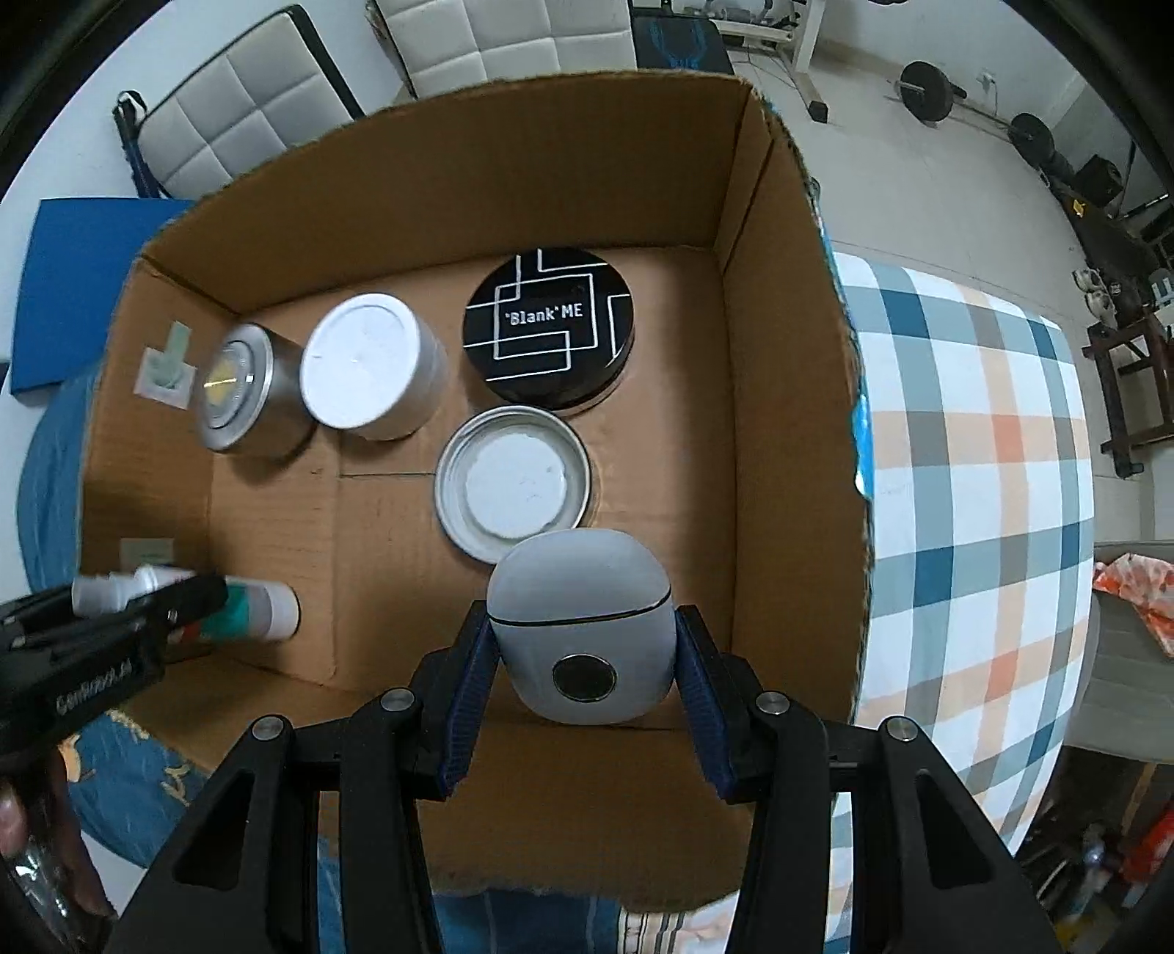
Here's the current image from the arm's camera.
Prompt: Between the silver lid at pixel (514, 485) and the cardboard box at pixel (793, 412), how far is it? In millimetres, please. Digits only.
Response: 106

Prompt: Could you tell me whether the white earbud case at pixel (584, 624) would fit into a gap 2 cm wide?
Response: no

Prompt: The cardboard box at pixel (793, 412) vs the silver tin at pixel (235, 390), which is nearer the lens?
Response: cardboard box

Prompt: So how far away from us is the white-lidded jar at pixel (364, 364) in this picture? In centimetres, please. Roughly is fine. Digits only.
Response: 18

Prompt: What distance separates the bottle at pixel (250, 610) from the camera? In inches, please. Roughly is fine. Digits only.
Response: 7

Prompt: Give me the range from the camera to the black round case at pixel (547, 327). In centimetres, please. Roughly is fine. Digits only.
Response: 17

